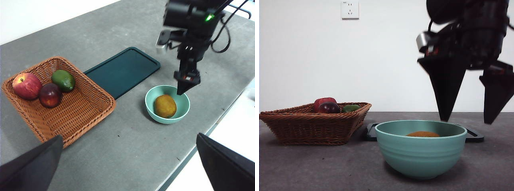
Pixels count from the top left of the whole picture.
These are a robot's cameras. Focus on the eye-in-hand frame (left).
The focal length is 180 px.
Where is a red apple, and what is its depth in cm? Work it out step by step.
Position in the image: (26, 85)
Edges: (21, 98), (31, 73)
Size in the image = sqrt((31 - 21)^2 + (98 - 73)^2) = 27 px
Physical size: about 7.3 cm
Distance from the camera = focal length * physical size / size in the image = 180 * 7.3 / 27 = 48.7 cm
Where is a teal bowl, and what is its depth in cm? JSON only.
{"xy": [181, 101], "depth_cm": 51.9}
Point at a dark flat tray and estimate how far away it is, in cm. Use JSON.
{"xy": [123, 71], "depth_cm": 64.0}
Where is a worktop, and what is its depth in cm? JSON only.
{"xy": [135, 147], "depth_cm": 45.8}
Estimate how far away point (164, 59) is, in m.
0.693
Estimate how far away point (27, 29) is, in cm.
77.1
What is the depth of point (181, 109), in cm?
50.6
